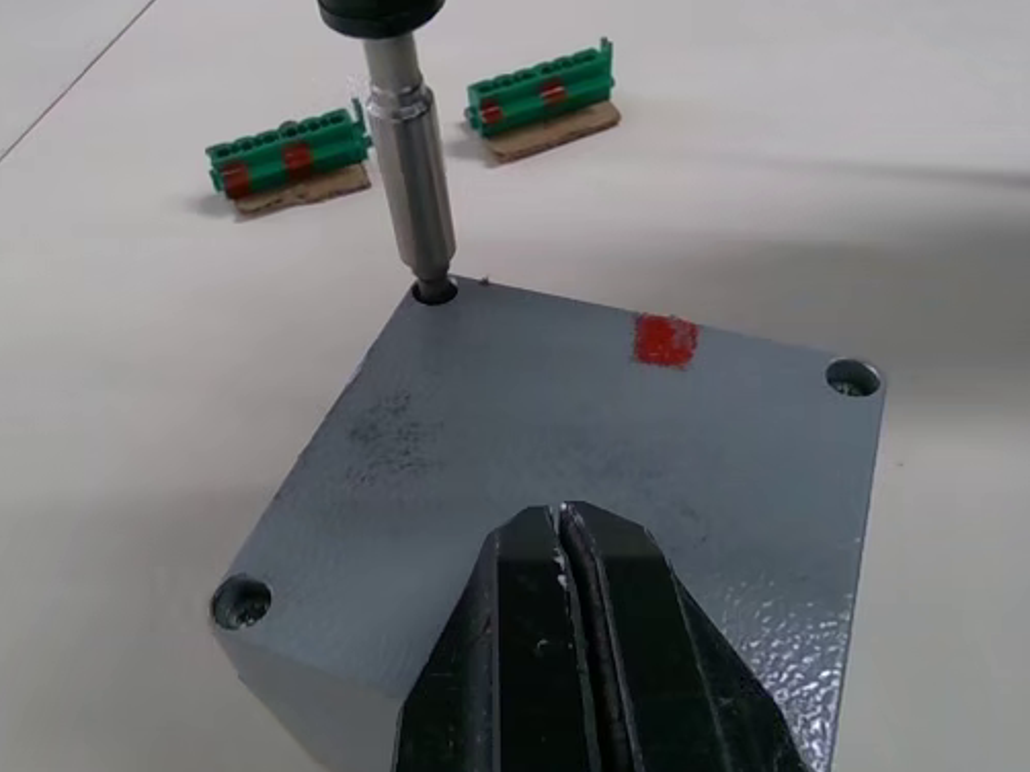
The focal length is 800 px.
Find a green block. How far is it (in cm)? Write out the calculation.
Position in the image: (548, 89)
Edge pixels: (466, 117), (609, 67)
Span in the image = √((609 − 466)² + (117 − 67)²) = 151 px
Physical span ≈ 4.7 cm
Distance = focal length × physical span / span in the image = 800 × 4.7 / 151 = 24.9 cm
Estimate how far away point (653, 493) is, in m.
0.108
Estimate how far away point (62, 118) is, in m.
0.263
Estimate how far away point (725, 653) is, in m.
0.071
